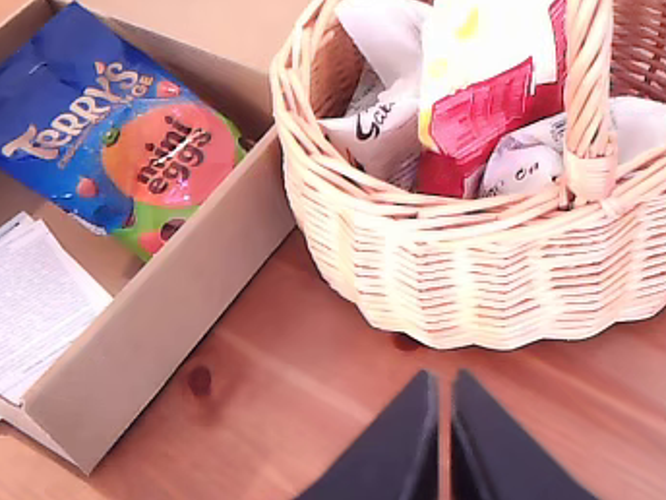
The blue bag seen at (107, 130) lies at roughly 474 mm from the camera.
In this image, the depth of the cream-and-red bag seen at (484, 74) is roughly 333 mm.
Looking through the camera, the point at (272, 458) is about 405 mm away.
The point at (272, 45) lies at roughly 471 mm from the camera.
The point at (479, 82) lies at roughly 336 mm from the camera.
